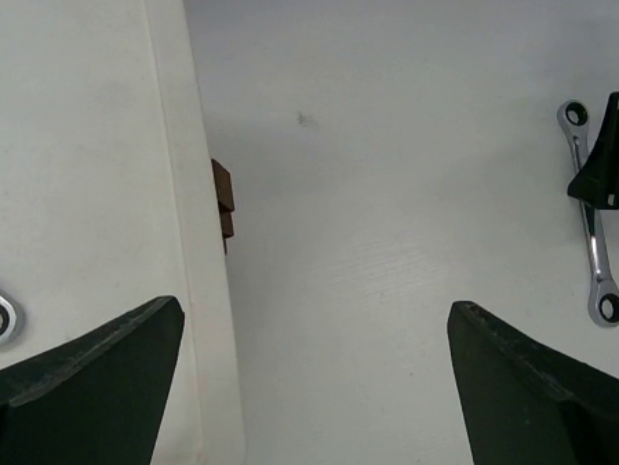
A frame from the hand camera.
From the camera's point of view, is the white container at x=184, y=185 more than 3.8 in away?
Yes.
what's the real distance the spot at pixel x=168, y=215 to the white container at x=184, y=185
About 0.5 in apart.
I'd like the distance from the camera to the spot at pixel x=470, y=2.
It's 21.8 in away.
